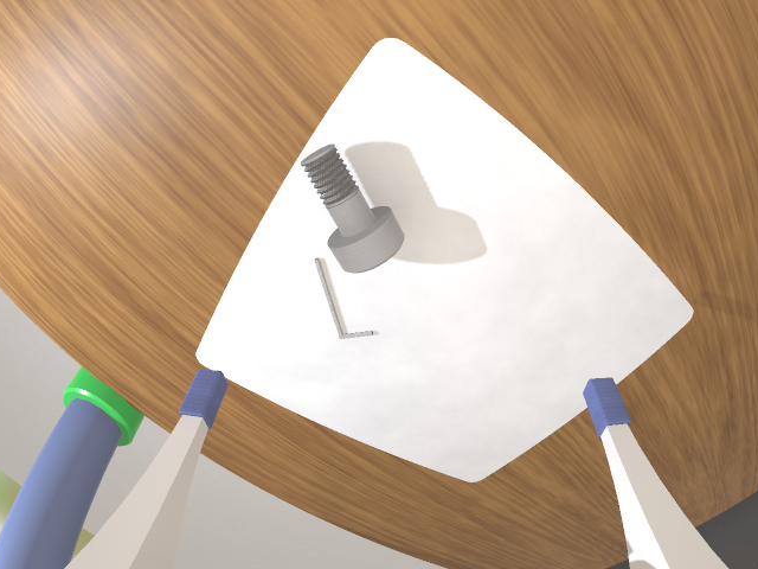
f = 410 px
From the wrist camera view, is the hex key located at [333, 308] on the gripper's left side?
Yep.
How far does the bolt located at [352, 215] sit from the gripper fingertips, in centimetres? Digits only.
10.9
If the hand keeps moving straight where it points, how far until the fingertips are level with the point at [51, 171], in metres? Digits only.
0.132
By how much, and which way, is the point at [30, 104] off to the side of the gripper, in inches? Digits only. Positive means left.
+10.1
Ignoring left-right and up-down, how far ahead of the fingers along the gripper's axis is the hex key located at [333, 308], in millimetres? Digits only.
128
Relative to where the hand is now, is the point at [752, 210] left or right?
right
